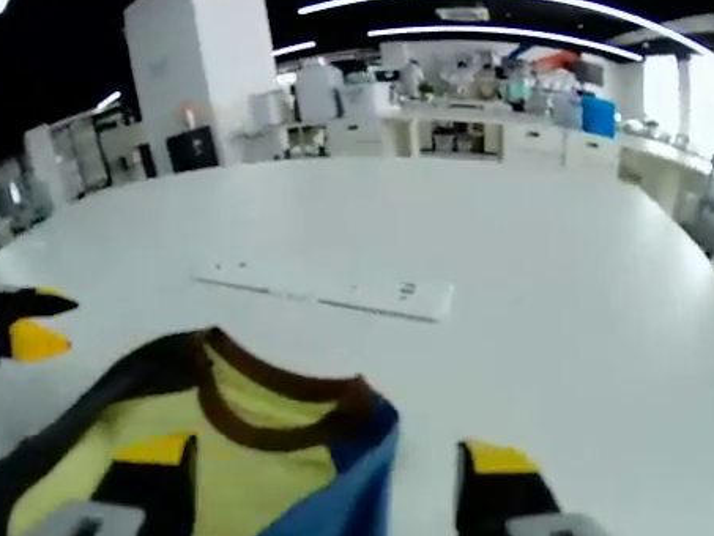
<question>Along the viewing direction, how far away is pixel x=506, y=74?</question>
<answer>4106 mm</answer>
<question>Along the viewing direction, how far away is the yellow garment located at x=251, y=457?</question>
<answer>172 mm</answer>
<question>Which is further into the scene, pixel x=508, y=360 or pixel x=156, y=51?</question>
<answer>pixel x=156, y=51</answer>
<question>Between pixel x=290, y=55 and pixel x=271, y=369, what's closest to the camera?</question>
<answer>pixel x=271, y=369</answer>
